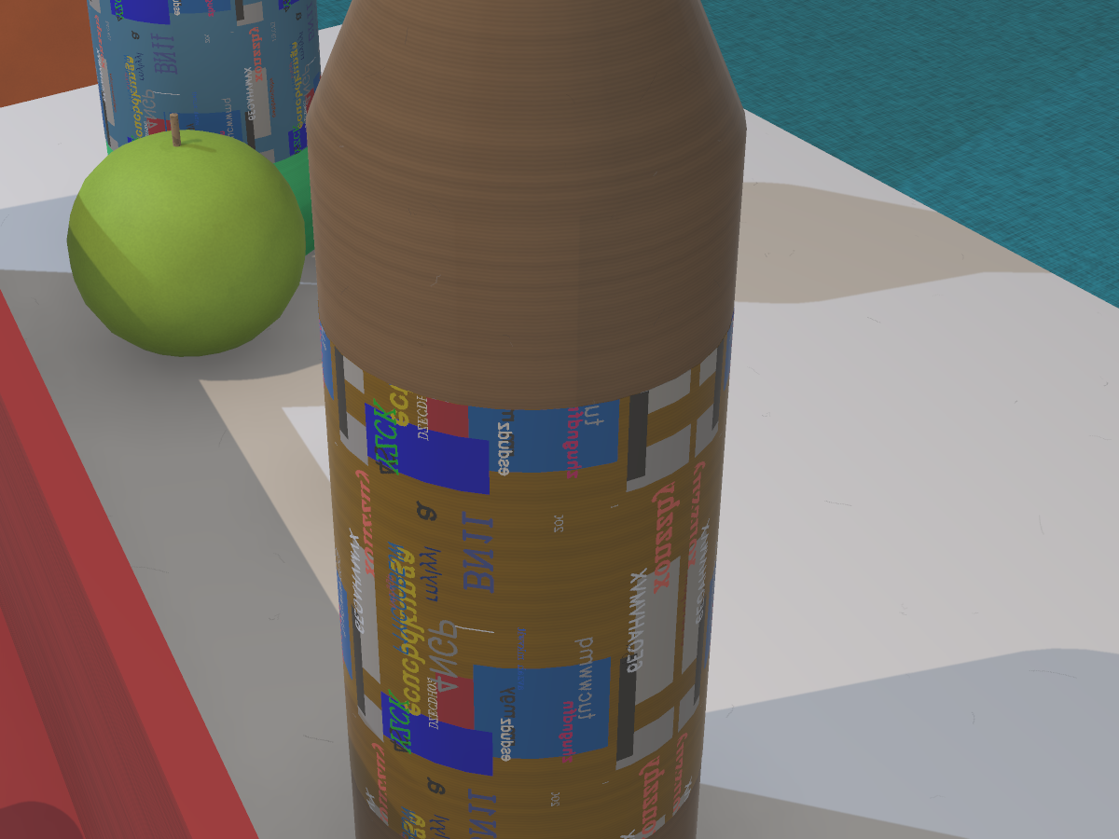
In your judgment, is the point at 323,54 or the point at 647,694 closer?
the point at 647,694

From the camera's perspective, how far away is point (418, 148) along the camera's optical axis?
0.972 ft

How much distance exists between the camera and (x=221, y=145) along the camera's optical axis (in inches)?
23.14

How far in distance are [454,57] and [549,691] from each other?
0.122m

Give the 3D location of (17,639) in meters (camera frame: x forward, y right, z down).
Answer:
(0.475, -0.137, 0.055)

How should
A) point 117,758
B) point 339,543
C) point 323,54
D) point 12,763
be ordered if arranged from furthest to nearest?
point 323,54
point 12,763
point 339,543
point 117,758

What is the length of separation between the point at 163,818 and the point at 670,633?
0.343 ft

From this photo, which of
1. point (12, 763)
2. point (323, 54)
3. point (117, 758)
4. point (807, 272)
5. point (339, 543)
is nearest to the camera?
point (117, 758)

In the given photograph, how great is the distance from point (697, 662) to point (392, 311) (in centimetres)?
10.5

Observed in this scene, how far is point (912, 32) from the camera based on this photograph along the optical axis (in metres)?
3.199

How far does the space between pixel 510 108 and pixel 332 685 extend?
8.93 inches

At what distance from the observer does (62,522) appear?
1.105 feet

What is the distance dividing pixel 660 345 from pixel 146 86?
1.151ft

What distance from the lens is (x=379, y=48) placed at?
30.0 centimetres

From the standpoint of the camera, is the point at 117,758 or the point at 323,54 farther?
the point at 323,54

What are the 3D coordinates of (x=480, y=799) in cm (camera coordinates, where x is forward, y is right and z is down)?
(36.6, -1.5, 7.4)

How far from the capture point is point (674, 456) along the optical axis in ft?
1.091

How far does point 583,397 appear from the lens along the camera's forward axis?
12.39 inches

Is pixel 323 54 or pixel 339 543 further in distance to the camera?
pixel 323 54

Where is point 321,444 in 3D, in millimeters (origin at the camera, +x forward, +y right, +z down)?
(570, -72, 7)

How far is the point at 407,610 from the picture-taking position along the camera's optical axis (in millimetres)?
347

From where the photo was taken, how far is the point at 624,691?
35.6 centimetres

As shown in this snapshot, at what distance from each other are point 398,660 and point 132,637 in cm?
6.1
